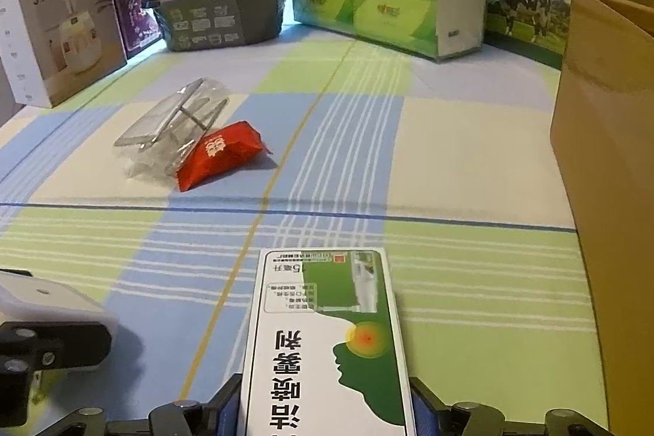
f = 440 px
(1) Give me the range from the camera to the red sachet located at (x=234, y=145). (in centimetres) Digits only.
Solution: 28.1
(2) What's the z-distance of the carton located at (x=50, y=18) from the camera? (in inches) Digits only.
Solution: 14.8
